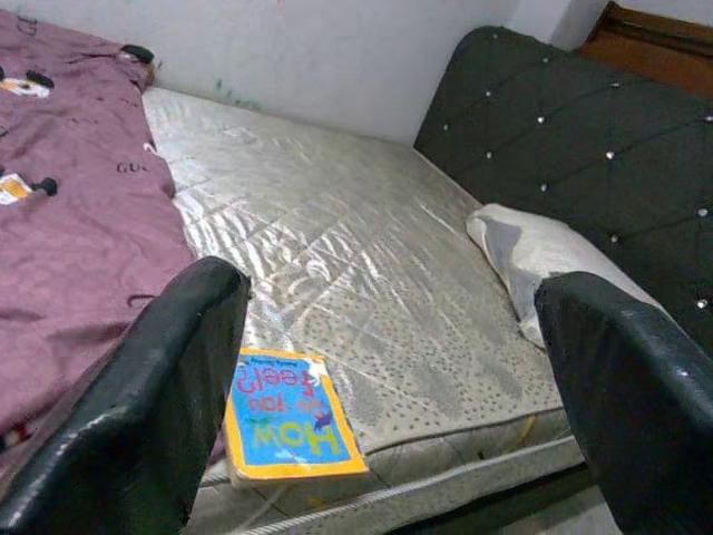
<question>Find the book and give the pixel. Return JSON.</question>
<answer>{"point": [287, 412]}</answer>
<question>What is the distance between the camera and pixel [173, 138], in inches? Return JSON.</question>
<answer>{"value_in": 44.2}</answer>
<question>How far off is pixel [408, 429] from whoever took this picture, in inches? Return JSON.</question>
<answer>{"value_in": 24.5}</answer>
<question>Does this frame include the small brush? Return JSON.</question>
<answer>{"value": false}</answer>
